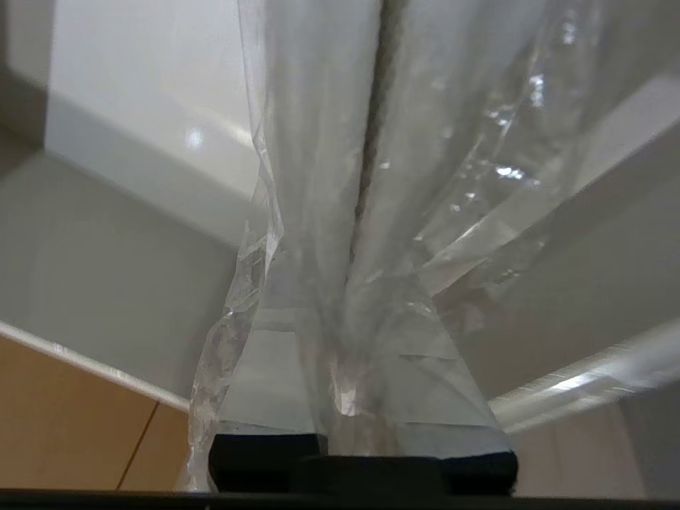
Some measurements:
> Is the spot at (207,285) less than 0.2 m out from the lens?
No
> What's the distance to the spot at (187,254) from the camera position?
0.381 m
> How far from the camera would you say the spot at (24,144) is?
0.354 m
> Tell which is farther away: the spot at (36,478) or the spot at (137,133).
The spot at (36,478)
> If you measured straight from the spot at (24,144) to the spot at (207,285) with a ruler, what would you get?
0.190 m
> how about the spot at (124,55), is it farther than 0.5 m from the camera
No
